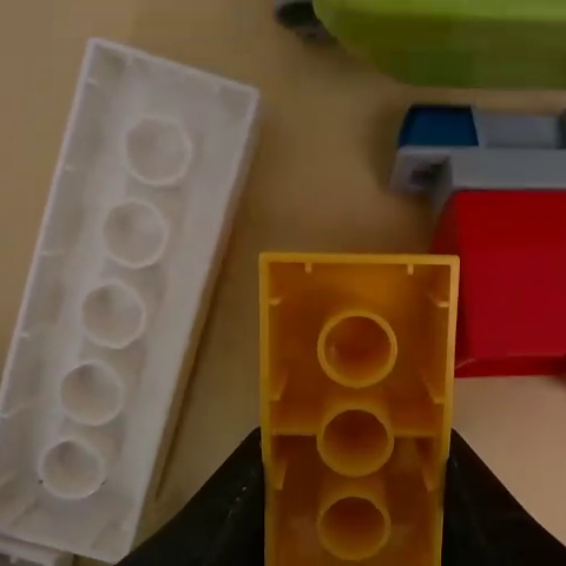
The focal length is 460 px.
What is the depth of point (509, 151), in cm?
8.3
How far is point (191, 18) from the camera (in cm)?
9.6
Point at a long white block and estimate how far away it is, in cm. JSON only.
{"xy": [126, 271], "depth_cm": 9.2}
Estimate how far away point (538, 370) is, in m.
0.105
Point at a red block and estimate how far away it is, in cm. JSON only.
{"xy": [544, 277], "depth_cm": 7.8}
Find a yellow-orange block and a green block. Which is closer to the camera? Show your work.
Yellow-orange block: pixel (357, 355), depth ≈ 8.5 cm
Green block: pixel (526, 40), depth ≈ 6.2 cm
Compare the depths: 6.2 < 8.5
Closer: green block
